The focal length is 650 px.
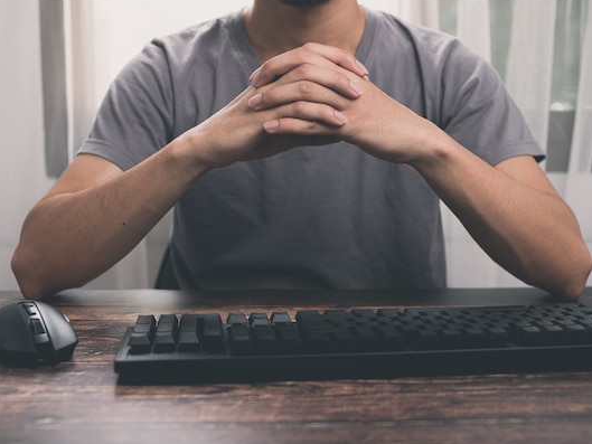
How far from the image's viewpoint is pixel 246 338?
0.55 m

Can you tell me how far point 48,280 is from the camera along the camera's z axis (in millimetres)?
941

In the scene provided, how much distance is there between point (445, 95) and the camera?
1.20 metres

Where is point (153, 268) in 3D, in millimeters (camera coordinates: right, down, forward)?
(-358, 119, 1653)

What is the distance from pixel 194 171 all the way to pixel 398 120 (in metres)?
0.29

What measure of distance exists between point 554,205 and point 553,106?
2.79 feet

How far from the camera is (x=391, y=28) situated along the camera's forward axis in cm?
127

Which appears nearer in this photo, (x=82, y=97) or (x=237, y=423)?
(x=237, y=423)

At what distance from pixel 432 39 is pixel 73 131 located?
0.88 meters

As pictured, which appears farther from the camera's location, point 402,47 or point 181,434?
point 402,47

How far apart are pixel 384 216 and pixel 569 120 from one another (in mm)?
829

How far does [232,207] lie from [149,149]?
18 cm

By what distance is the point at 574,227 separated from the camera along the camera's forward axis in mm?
1011

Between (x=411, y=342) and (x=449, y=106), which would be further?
(x=449, y=106)

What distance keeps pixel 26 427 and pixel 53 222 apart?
59 cm

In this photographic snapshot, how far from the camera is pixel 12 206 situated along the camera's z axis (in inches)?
63.7

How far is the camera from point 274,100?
875 millimetres

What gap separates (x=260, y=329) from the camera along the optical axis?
58 centimetres

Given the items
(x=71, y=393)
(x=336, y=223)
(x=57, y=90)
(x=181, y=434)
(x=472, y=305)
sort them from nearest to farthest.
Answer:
(x=181, y=434) < (x=71, y=393) < (x=472, y=305) < (x=336, y=223) < (x=57, y=90)

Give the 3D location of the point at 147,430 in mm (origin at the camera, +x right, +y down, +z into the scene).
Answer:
(-98, 137, 430)

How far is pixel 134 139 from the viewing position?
1149 mm

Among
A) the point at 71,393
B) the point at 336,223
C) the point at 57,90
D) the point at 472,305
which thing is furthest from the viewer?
the point at 57,90

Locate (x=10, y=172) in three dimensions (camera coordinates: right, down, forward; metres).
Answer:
(-0.69, -0.12, 1.60)
